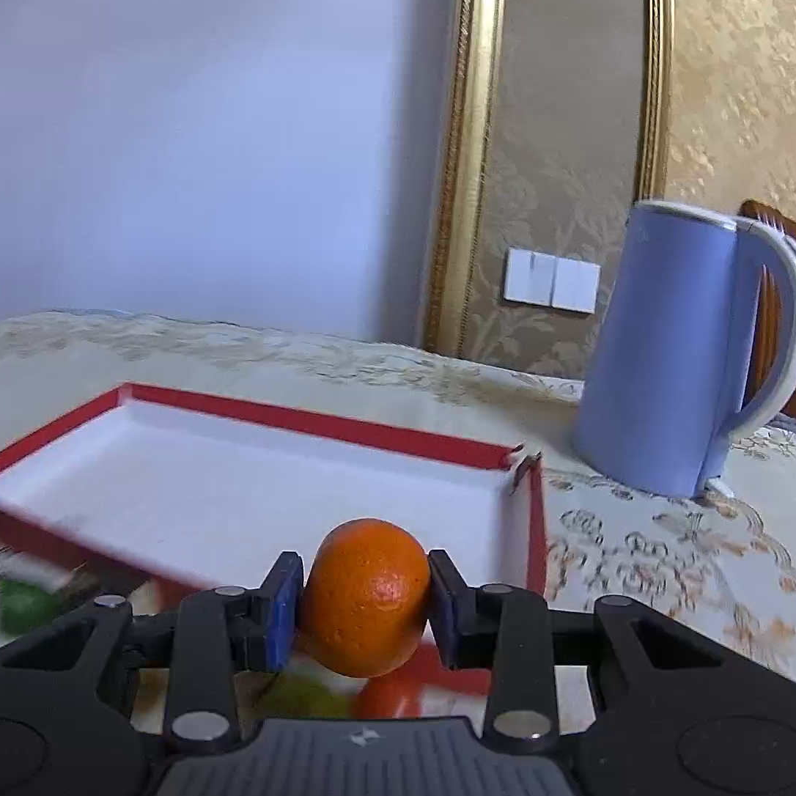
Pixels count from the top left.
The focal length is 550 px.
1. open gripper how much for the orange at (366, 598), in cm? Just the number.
2.8
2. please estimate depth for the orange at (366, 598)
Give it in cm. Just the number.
11.6
